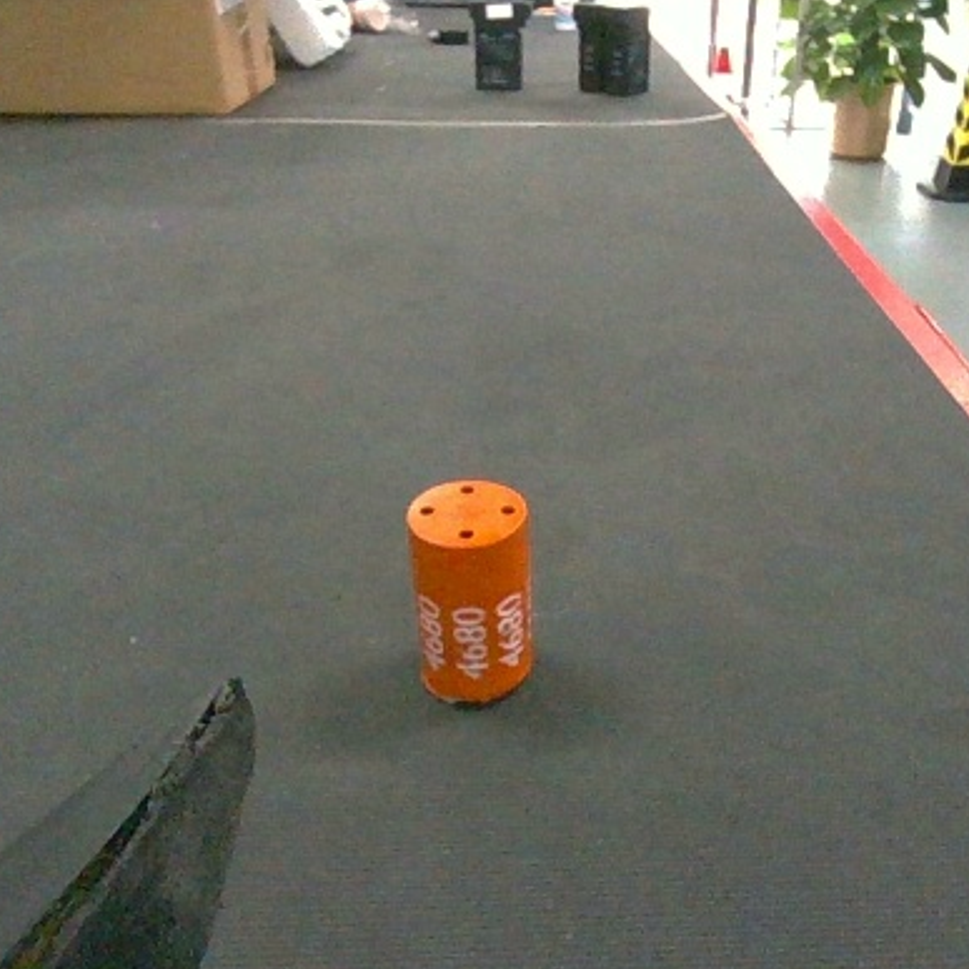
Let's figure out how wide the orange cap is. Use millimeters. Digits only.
44
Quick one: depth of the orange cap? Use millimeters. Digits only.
367
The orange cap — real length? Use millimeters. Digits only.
88
